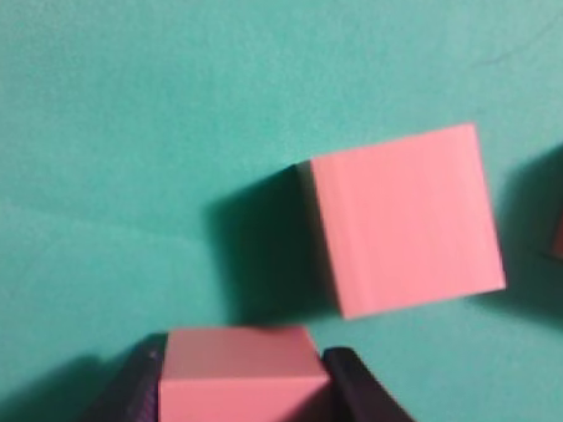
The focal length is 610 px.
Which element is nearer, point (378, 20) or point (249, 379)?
point (249, 379)

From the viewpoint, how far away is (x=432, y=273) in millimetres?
113

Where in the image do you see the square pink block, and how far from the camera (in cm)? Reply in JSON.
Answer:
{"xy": [405, 219], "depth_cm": 11.2}

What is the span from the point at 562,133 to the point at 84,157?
109mm

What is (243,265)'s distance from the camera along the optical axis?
14.1 centimetres

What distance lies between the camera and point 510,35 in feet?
0.462

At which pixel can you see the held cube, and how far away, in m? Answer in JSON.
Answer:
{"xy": [241, 418], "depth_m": 0.102}

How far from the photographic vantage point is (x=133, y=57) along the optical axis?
5.40 inches

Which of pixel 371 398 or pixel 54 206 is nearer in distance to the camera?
pixel 371 398

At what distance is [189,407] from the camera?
10.1 cm

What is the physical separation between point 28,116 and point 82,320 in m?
0.049

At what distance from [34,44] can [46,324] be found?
0.064m

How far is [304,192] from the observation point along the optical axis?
0.136 m

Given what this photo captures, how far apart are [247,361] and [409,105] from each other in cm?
6.9

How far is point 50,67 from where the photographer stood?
13.6 cm

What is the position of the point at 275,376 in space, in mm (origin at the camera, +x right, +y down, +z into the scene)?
(-1, 28, 104)

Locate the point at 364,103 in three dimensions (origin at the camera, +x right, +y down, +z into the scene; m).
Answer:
(0.019, -0.024, 0.140)

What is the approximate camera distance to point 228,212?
0.460ft
